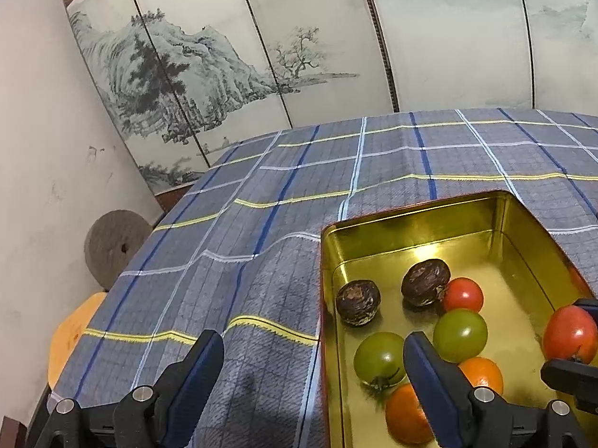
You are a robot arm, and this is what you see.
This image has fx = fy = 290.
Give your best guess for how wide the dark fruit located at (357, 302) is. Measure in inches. 1.3 inches.
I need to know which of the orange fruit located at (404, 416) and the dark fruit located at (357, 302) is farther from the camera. The dark fruit.
